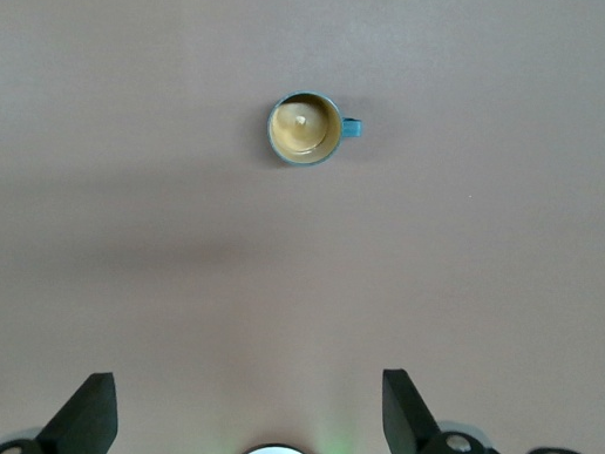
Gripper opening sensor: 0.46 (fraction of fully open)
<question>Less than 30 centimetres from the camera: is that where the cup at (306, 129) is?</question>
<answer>No</answer>
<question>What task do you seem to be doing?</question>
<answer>Possibly reaching for something to pick up</answer>
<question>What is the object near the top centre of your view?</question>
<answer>It is a teal-blue cup with a handle and a cream-coloured inside.</answer>
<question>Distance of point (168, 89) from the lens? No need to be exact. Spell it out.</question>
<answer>Fifty-six centimetres</answer>
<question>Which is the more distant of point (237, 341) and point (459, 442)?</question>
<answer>Point (237, 341)</answer>
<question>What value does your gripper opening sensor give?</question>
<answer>My gripper opening sensor reads 0.46 of fully open.</answer>
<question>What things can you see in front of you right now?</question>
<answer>I can see a blue-rimmed cup on a plain grey surface, along with the dark fingers of my gripper.</answer>
